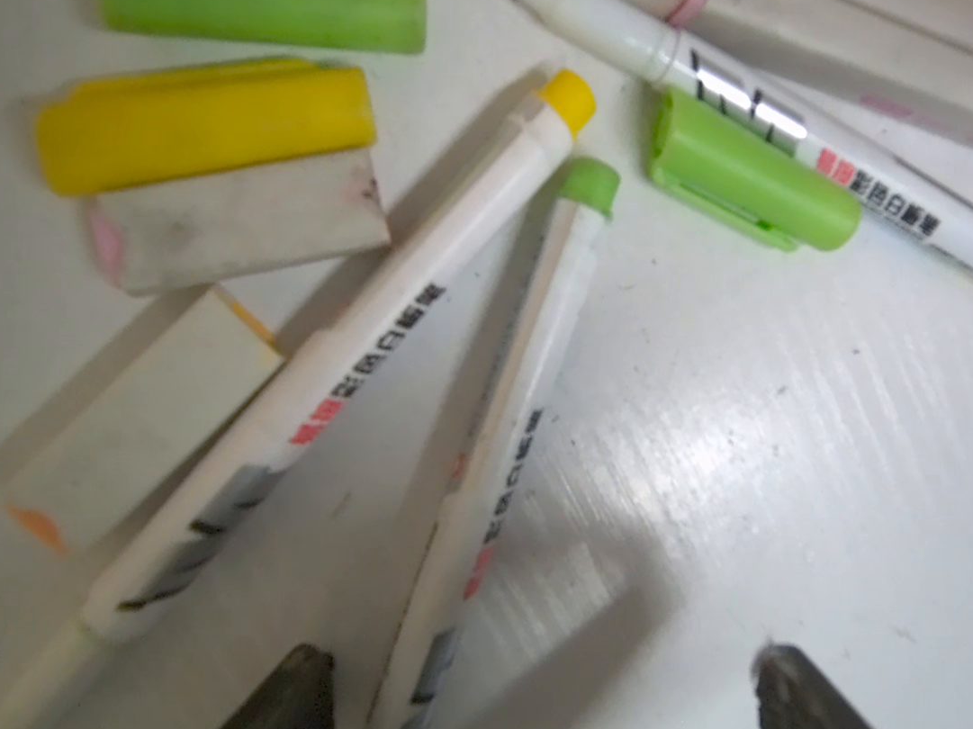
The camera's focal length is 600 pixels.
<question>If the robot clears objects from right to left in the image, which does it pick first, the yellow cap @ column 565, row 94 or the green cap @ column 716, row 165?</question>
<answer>the green cap</answer>
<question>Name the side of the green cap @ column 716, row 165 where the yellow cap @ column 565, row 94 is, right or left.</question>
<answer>left</answer>
